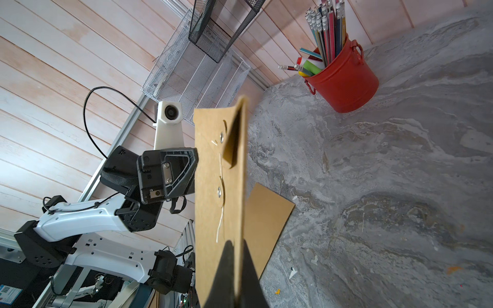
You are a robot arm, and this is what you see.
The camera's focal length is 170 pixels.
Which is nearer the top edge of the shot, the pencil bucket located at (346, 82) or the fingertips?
The pencil bucket located at (346, 82) is nearer the top of the shot than the fingertips.
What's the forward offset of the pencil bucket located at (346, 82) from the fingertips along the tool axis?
Estimated 11.2 inches.
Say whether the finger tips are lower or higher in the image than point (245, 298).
The finger tips are higher in the image.
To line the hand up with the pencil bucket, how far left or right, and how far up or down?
Translate 8.1 inches to the right and 2.0 inches up.
